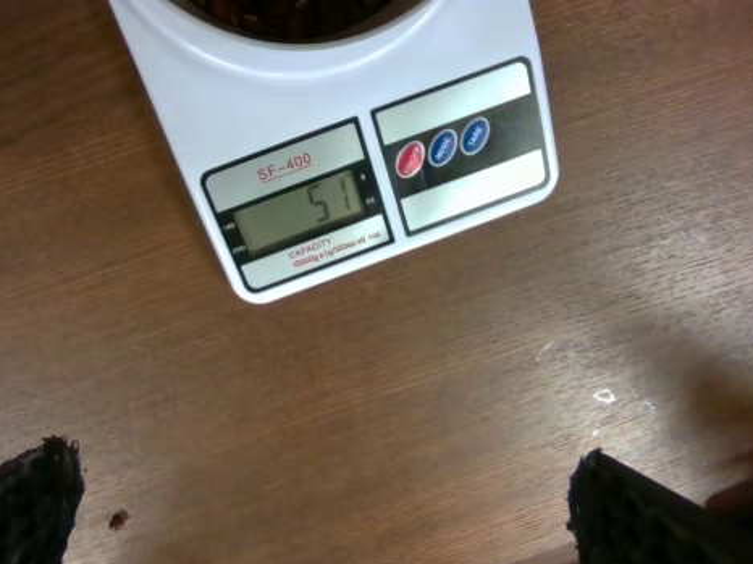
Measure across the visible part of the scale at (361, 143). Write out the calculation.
True size ≈ 15.2 cm
Edge pixels: (175, 157), (534, 26)
Size in the image = √((534 − 175)² + (157 − 26)²) = 382 px
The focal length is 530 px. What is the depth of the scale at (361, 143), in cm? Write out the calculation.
Depth = focal length × true size / size in the image = 530 × 15.2 / 382 = 21.1 cm
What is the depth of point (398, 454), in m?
0.27
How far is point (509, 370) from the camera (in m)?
0.27
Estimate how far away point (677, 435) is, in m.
0.29
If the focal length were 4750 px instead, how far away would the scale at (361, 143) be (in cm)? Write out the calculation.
Depth = focal length × true size / size in the image = 4750 × 15.2 / 382 = 189.0 cm
